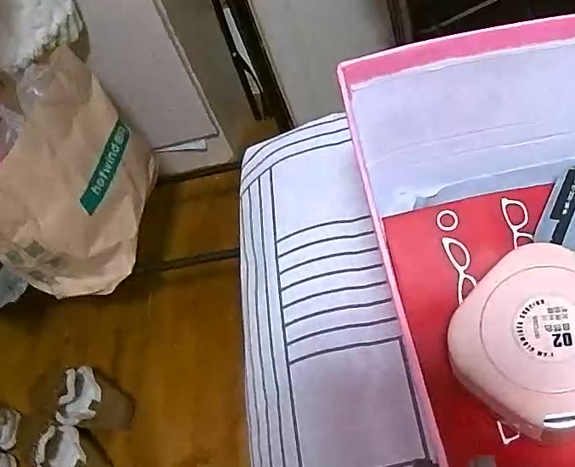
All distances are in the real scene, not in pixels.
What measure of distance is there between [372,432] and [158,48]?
1035 millimetres

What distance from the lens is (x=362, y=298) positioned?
0.31 m

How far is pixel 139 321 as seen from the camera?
4.034ft

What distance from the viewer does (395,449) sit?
10.21 inches

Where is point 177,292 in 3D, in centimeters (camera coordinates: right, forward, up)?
(-21.7, 123.7, -10.9)

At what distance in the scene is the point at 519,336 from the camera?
9.36 inches

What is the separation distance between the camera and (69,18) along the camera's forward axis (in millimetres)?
1043

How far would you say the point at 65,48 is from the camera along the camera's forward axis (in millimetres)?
1033

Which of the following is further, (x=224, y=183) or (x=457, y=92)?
(x=224, y=183)

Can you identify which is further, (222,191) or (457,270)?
(222,191)

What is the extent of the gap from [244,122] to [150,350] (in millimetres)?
550

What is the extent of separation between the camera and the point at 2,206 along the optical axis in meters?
0.90

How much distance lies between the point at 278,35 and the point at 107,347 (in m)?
0.66

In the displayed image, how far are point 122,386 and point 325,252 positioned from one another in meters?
0.92

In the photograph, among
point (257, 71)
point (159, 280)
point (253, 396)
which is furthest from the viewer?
point (159, 280)

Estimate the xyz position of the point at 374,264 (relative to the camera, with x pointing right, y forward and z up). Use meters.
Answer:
(0.044, 0.325, -0.015)

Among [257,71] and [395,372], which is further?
[257,71]

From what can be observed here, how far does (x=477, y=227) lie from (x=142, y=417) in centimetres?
93.8

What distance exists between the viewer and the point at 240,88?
4.646 feet

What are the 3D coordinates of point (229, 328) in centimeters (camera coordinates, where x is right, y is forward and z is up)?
(-10.7, 114.3, -16.7)

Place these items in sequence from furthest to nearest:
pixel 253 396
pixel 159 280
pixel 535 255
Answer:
pixel 159 280
pixel 253 396
pixel 535 255

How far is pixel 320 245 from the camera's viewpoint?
0.34 m

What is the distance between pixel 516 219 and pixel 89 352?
1.09 m
